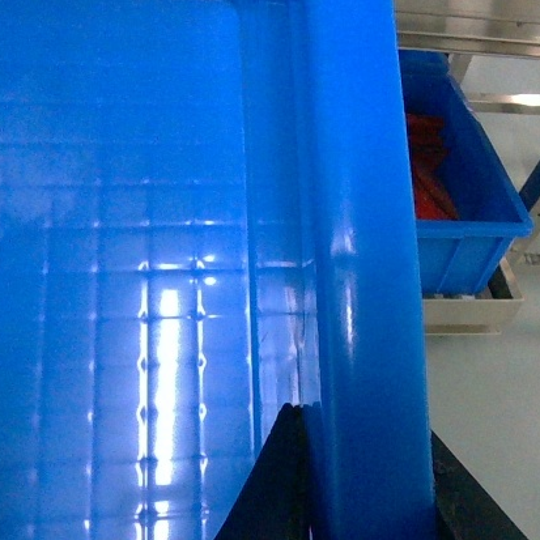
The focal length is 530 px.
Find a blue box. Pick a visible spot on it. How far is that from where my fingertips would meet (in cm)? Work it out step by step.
Where the fingertips would meet: at (353, 421), depth ≈ 10.1 cm
Blue box: at (460, 251), depth ≈ 85.8 cm
Forward = object depth - fingertip depth = 85.8 - 10.1 = 75.7 cm
Right of the fingertips ≈ 24.2 cm
Down from the fingertips ≈ -10.6 cm
Straight-line distance = √(forward² + right² + down²) = √(75.7² + 24.2² + (-10.6)²) = 80.2 cm
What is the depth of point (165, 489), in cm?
21.6
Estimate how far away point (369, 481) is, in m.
0.07
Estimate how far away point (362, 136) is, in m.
0.08
